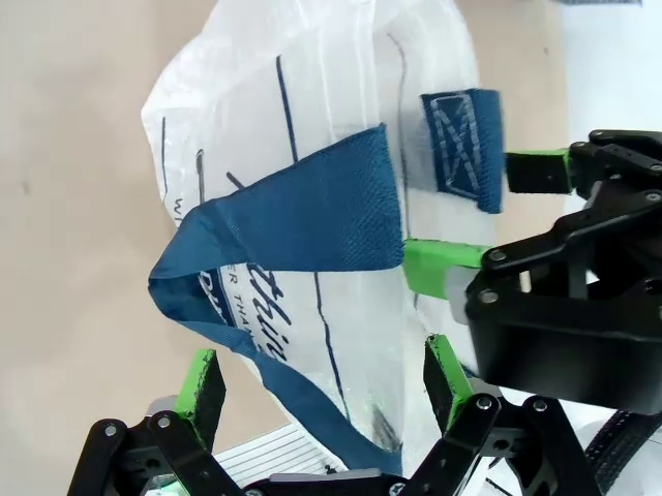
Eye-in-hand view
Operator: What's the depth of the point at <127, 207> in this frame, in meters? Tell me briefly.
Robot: From where the picture was taken, the point at <127, 207> is about 0.313 m away.
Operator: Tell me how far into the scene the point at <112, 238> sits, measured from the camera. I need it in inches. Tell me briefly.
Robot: The point at <112, 238> appears at a camera distance of 12.4 in.
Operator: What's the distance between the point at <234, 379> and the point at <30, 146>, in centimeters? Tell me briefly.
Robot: The point at <30, 146> lies at a distance from the point at <234, 379> of about 34.4 cm.
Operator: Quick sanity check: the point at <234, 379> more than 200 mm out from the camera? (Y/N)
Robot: Y
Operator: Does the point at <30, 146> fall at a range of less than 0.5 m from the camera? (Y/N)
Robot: Y
